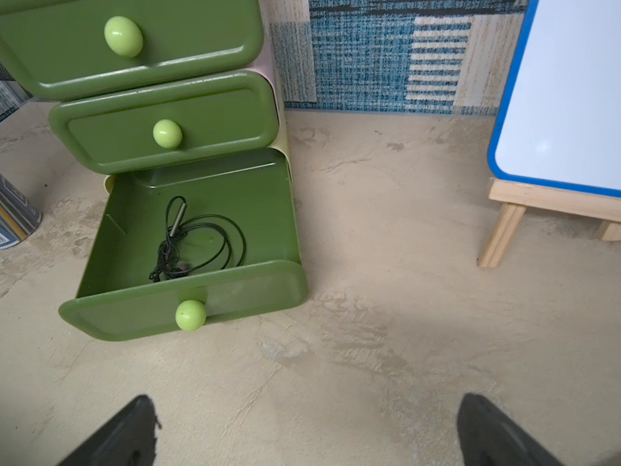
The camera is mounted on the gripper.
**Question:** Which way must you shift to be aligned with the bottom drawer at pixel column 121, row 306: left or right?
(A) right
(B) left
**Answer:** B

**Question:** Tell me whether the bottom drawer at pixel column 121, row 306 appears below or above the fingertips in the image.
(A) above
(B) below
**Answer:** A

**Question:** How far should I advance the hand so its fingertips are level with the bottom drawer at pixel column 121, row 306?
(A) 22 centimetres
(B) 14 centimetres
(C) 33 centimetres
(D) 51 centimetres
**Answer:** B

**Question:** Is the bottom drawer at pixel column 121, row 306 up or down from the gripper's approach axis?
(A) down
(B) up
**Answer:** A

